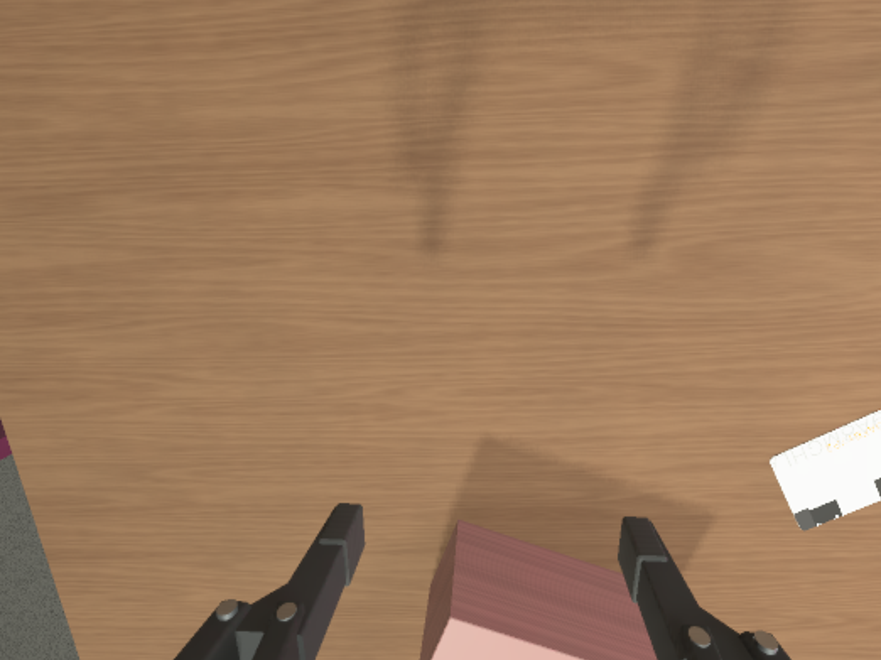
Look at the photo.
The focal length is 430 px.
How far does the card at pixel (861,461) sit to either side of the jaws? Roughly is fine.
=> It's 203 mm right.
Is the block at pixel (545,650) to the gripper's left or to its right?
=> It's right for the block at pixel (545,650).
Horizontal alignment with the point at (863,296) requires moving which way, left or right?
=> My answer: right.
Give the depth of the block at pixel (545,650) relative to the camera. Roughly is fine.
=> The block at pixel (545,650) sits about 195 mm away.
